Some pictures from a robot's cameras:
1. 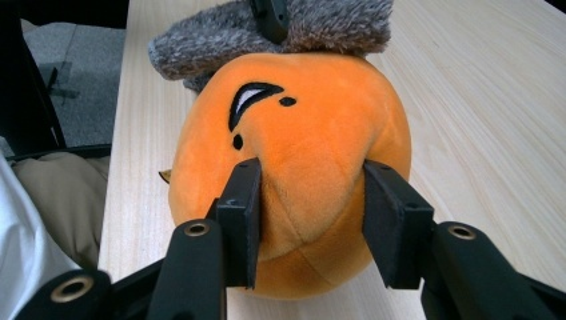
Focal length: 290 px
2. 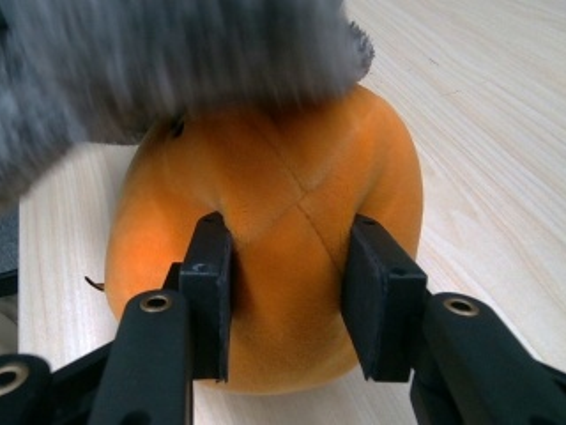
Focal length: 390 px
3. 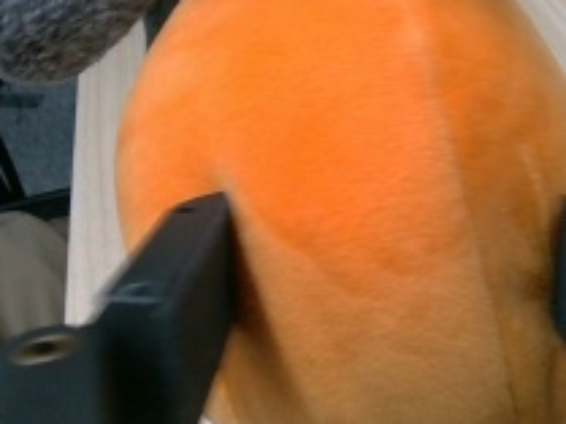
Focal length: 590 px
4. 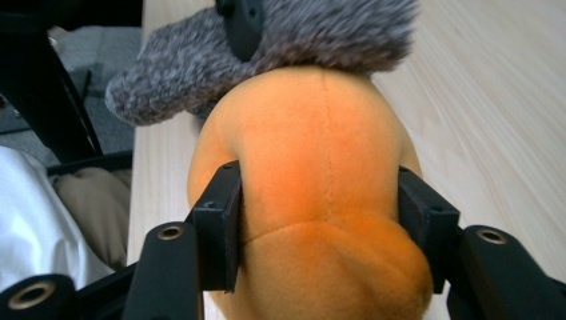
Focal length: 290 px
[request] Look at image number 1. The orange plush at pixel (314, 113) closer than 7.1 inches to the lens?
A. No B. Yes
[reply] B
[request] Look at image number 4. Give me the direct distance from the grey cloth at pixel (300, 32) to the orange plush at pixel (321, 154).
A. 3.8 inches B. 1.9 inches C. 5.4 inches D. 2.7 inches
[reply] B
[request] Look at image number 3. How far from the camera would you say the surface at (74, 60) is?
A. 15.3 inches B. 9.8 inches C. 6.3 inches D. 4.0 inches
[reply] C
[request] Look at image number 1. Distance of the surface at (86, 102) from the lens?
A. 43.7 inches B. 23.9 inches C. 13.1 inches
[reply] A
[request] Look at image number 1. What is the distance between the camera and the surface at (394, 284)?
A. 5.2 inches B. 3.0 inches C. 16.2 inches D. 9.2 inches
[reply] B
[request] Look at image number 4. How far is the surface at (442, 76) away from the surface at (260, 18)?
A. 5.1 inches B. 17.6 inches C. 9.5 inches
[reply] C
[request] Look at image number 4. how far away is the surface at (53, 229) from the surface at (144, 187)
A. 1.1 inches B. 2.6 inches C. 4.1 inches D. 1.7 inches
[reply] C
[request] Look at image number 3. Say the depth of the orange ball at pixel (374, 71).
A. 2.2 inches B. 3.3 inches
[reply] B
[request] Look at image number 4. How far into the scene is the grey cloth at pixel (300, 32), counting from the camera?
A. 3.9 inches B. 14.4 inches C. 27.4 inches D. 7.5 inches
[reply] A
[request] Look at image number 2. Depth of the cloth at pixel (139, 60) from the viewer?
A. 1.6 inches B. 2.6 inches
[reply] B
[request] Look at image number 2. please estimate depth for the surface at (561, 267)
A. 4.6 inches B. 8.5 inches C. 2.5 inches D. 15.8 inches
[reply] B
